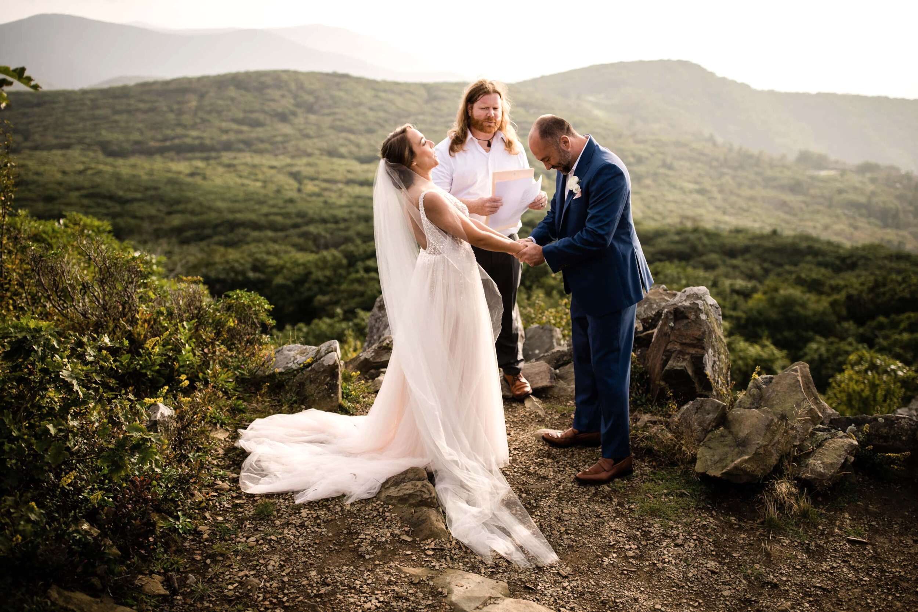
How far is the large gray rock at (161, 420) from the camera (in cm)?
360.7
